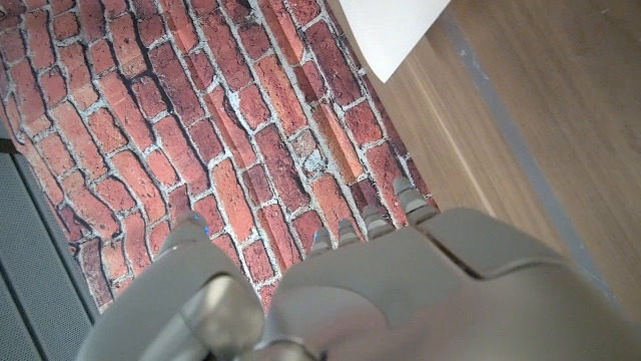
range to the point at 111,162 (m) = 0.540
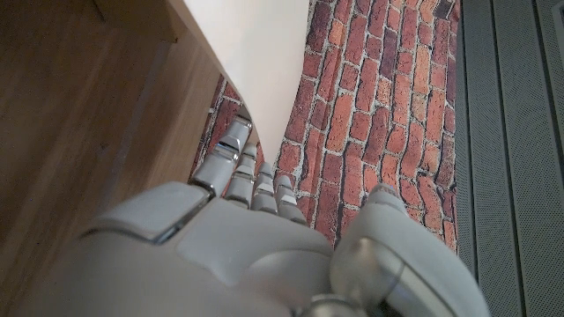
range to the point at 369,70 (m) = 0.669
